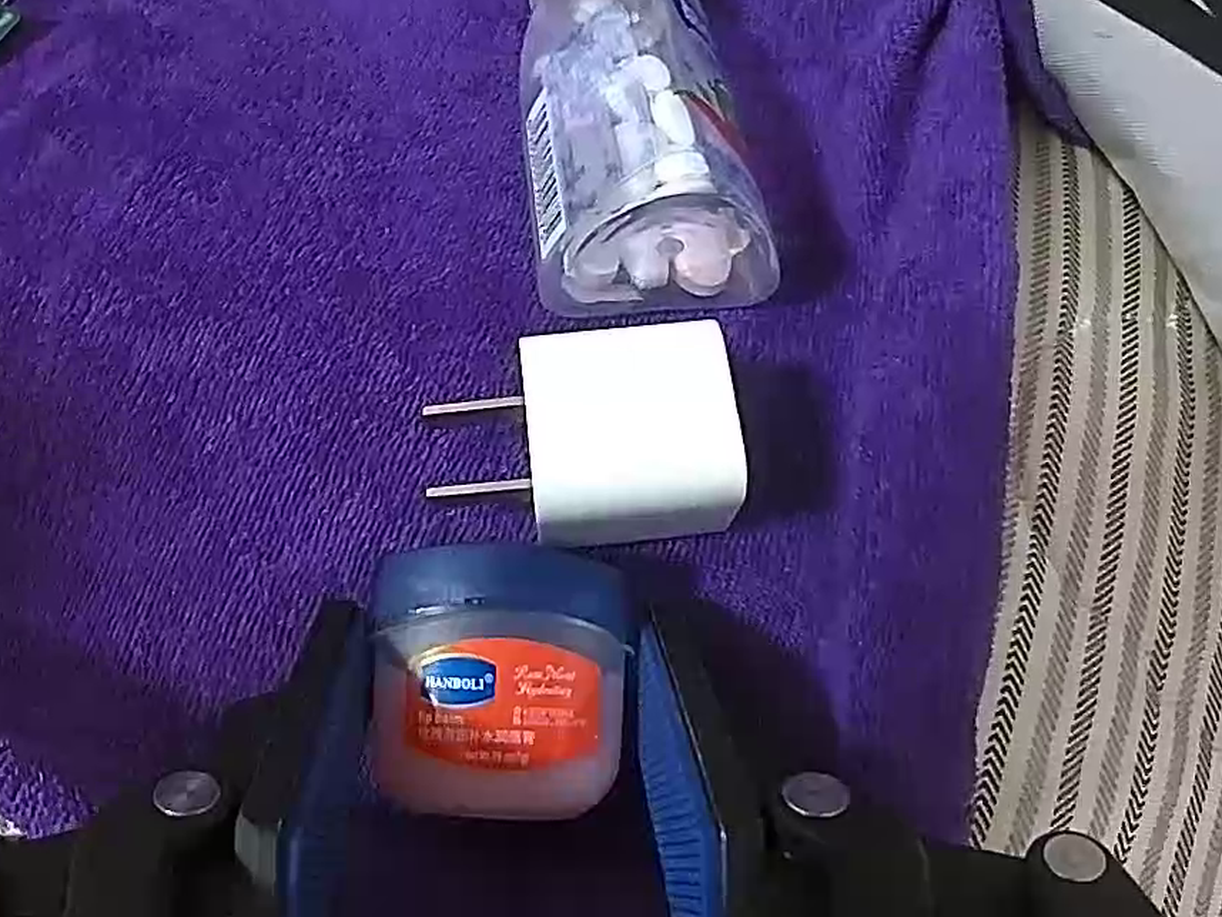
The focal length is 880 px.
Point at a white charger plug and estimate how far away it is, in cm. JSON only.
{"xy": [628, 435], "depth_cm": 11.1}
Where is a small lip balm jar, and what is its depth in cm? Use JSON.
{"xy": [495, 685], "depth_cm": 10.6}
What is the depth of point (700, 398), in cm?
11.2
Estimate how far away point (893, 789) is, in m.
0.088
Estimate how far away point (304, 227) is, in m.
0.159
